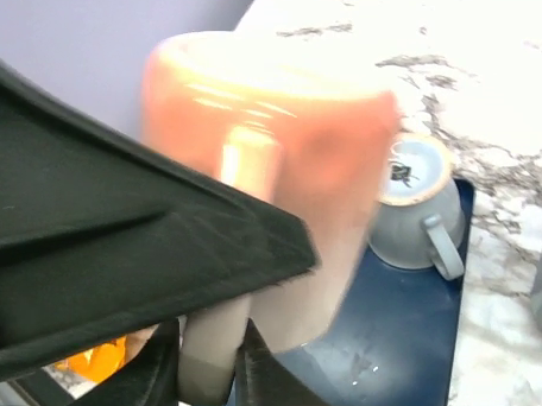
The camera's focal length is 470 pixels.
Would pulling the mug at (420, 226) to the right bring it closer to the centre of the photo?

no

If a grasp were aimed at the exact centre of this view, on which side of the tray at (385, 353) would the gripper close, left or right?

left

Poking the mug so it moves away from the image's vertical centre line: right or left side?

left

